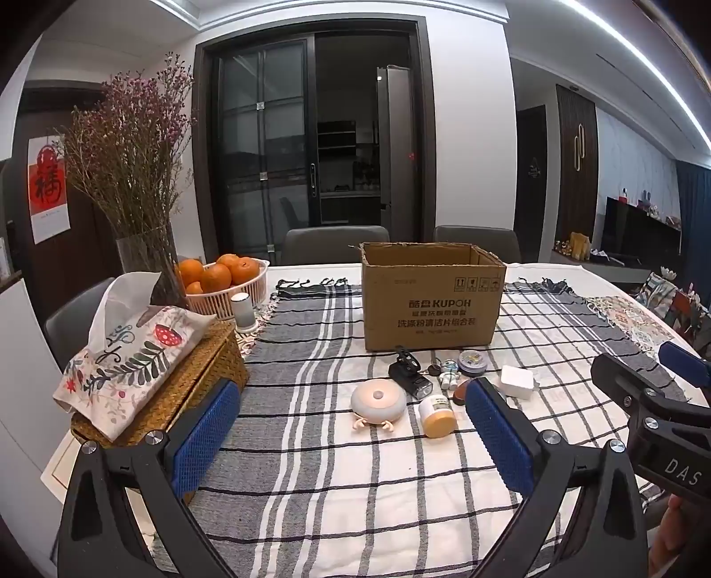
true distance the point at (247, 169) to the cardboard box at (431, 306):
66.1 in.
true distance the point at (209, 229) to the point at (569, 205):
135.3 in.
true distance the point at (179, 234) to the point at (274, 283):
55.4 in.
